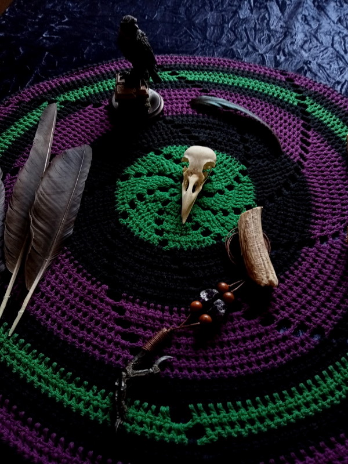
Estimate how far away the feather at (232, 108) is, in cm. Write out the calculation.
Endpoints: (192, 99), (280, 141)
Real size: about 11.5 cm
Apparent size = sqrt((280 - 192)^2 + (141 - 99)^2) = 98 px
Focal length: about 380 px
Depth = focal length * real size / apparent size = 380 * 11.5 / 98 = 44.6 cm
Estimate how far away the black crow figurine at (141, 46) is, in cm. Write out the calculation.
Endpoints: (123, 17), (147, 86)
Real size: about 8.1 cm
Apparent size = sqrt((147 - 123)^2 + (86 - 17)^2) = 73 px
Depth = focal length * real size / apparent size = 380 * 8.1 / 73 = 42.2 cm
